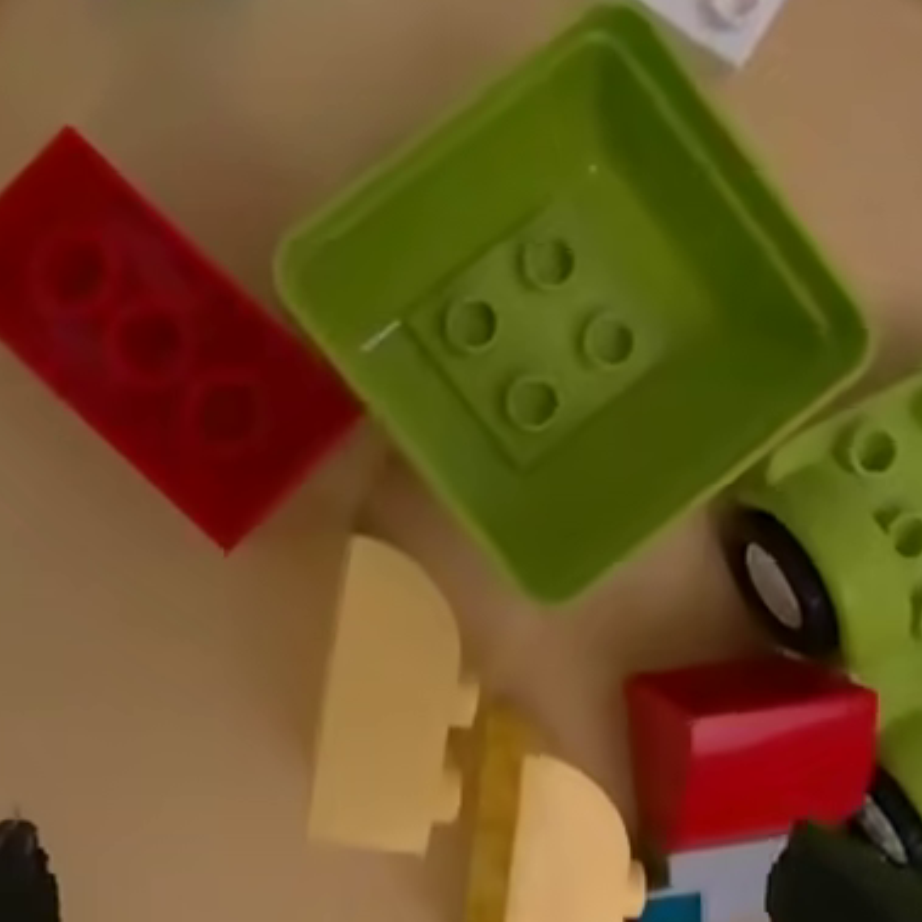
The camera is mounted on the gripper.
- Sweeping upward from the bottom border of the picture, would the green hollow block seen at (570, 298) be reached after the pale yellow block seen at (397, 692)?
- yes
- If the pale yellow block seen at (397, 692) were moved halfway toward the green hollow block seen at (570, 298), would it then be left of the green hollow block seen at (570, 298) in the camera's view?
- yes
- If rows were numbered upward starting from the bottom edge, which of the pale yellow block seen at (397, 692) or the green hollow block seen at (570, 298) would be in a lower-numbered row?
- the pale yellow block
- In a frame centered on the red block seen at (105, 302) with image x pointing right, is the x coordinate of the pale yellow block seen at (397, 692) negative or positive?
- positive
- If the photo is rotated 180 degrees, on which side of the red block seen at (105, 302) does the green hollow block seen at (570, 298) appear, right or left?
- left
